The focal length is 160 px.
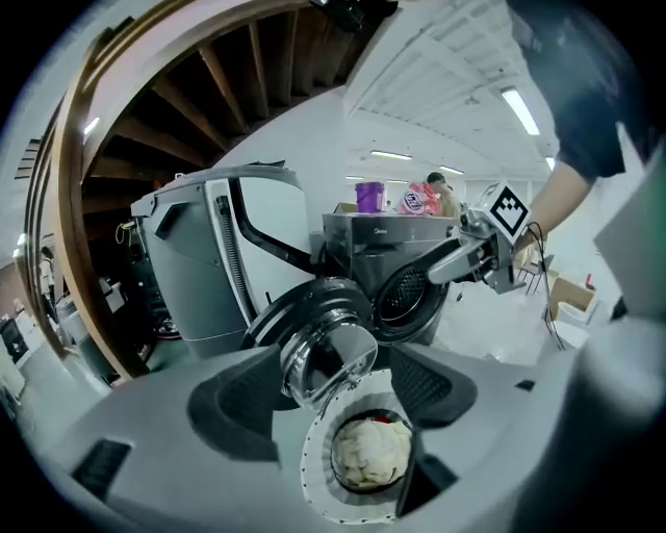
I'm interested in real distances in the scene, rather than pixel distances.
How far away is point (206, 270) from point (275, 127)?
1723mm

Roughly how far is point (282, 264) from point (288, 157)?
149.5 centimetres

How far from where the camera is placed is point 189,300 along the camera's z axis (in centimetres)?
44.6

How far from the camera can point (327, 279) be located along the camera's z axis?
396 mm

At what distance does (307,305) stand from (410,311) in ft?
2.042

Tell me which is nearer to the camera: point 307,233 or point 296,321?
point 296,321

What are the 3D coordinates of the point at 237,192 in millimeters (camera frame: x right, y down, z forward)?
(-308, -248, 437)

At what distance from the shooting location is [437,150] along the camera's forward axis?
2.858 meters

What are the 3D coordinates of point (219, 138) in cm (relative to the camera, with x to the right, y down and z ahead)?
(-104.8, -119.9, 101.1)

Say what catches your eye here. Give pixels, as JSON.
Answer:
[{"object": "clothes", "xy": [369, 453]}]

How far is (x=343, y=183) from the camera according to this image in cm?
175.9

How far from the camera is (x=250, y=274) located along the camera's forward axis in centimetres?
52.1

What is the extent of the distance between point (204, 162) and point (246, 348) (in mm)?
1906

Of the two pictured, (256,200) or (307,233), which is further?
(307,233)

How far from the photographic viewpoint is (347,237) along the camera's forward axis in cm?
53.9

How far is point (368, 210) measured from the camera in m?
0.823

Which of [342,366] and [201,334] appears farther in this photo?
[201,334]

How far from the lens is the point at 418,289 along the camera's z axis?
71.5cm
